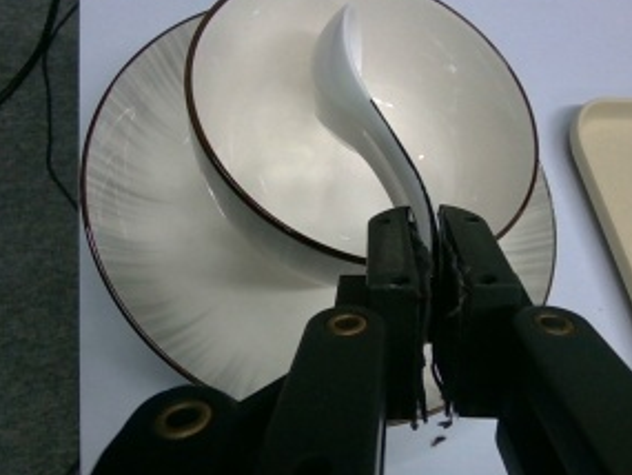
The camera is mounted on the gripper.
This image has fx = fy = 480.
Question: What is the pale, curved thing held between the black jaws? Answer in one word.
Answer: Spoon

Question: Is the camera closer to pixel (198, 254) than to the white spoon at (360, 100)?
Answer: no

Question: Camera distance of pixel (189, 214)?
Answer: approx. 18.8 centimeters

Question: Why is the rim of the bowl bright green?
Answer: The bowl's rim isn't bright green; it's dark brown.

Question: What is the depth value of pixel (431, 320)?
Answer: approx. 9.1 centimeters

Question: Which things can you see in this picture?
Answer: A black gripper, a white spoon, a white bowl, a white plate, part of a beige tray, a white tabletop, and some dark cables over a grey floor are in view.

